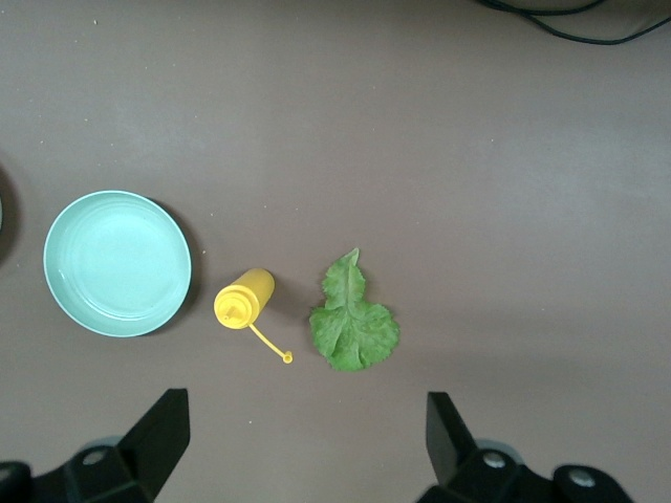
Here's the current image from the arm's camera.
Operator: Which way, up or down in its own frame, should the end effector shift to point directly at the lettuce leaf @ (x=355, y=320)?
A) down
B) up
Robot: A
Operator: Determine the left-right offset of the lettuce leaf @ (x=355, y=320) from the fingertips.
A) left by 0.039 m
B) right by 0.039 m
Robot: B
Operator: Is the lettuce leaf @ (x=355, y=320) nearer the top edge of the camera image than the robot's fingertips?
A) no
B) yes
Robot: B
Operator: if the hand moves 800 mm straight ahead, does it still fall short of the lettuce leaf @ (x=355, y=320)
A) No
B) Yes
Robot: A
